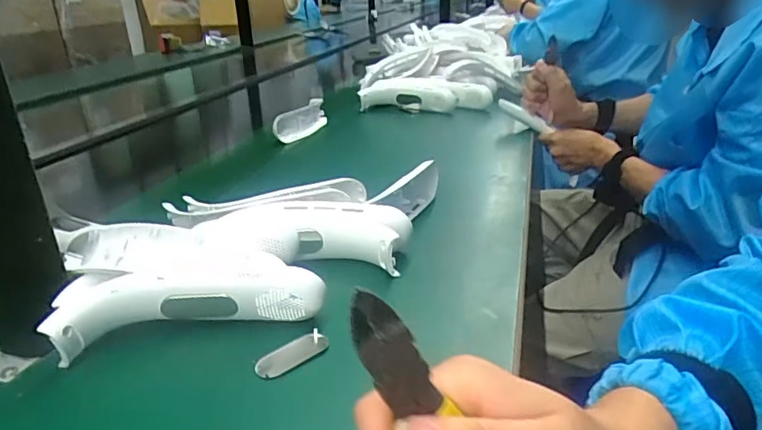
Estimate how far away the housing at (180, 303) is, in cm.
42.1
